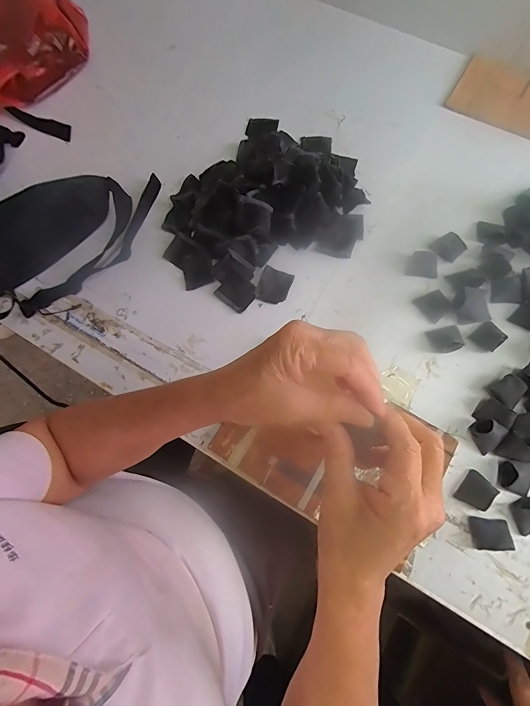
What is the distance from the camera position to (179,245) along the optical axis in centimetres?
52.5

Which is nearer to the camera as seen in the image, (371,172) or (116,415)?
(116,415)

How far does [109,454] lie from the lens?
0.287 metres

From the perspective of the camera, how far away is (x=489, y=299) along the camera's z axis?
493 millimetres

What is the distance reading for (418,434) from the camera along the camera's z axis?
214 mm

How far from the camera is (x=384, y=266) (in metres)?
0.518

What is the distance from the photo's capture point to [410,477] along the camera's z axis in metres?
0.190

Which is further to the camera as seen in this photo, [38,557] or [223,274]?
[223,274]

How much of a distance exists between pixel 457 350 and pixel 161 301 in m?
0.442

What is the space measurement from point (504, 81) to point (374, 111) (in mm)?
255

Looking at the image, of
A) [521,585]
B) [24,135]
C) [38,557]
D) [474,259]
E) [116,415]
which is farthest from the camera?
[24,135]

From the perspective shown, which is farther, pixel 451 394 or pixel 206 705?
pixel 451 394

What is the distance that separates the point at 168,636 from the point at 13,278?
516 millimetres

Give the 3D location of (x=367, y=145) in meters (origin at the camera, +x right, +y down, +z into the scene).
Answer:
(0.182, -0.369, 0.595)

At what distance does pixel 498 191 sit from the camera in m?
0.552

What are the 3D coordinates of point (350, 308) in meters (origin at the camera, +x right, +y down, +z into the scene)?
(0.129, -0.067, 0.509)

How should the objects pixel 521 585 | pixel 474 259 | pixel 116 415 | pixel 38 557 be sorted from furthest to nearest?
pixel 474 259 → pixel 521 585 → pixel 116 415 → pixel 38 557

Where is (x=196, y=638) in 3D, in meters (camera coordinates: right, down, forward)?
(-0.057, 0.238, 0.279)

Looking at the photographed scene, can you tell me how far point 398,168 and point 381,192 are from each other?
0.221 feet

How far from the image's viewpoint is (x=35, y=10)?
1.878 feet

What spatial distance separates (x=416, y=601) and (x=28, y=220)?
906mm

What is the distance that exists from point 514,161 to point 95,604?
81.6 centimetres

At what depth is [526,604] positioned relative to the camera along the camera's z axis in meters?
0.395
